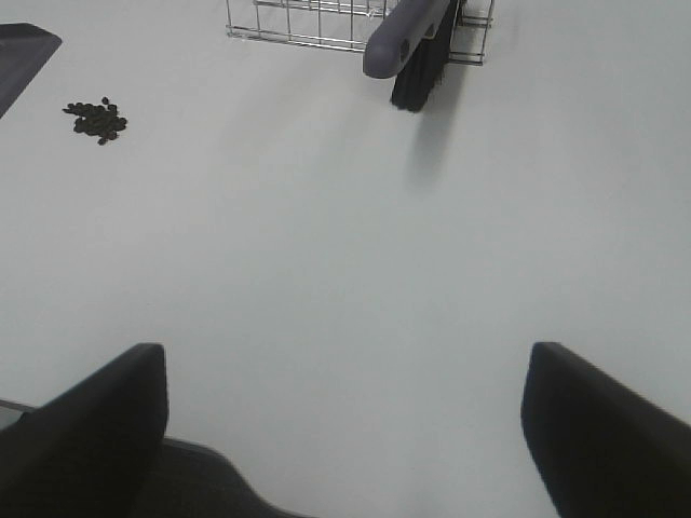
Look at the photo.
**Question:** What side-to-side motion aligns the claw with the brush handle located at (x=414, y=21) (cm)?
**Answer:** Approximately 5.5 cm right.

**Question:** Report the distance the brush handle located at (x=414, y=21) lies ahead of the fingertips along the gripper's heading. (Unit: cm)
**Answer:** Approx. 31.7 cm.

